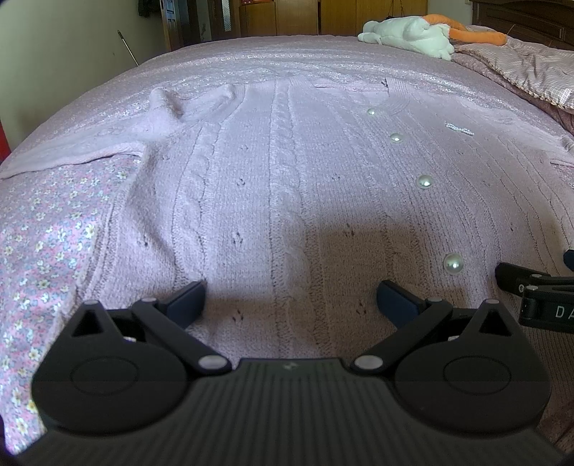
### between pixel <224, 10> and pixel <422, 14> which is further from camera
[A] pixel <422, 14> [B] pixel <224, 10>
[B] pixel <224, 10>

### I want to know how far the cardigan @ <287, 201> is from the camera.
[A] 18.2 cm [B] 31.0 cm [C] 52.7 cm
[A] 18.2 cm

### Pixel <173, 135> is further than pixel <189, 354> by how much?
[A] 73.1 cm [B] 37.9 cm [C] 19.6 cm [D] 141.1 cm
[C] 19.6 cm

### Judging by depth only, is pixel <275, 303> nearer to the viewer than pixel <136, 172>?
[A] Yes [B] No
[A] Yes

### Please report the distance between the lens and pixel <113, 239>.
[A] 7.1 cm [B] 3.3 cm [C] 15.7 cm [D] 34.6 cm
[C] 15.7 cm

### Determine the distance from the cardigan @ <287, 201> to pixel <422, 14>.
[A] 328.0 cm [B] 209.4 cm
[A] 328.0 cm

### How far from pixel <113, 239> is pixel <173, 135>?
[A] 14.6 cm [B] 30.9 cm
[A] 14.6 cm

